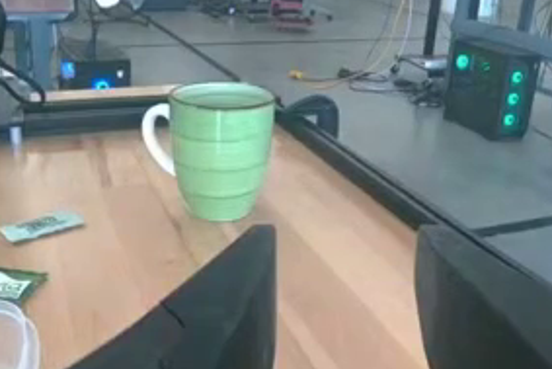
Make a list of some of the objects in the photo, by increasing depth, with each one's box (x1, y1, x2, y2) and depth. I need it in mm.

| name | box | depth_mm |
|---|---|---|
| green mug | [142, 82, 275, 223] | 499 |
| black computer tower | [59, 37, 131, 90] | 3191 |
| black computer tower | [445, 39, 540, 141] | 3516 |

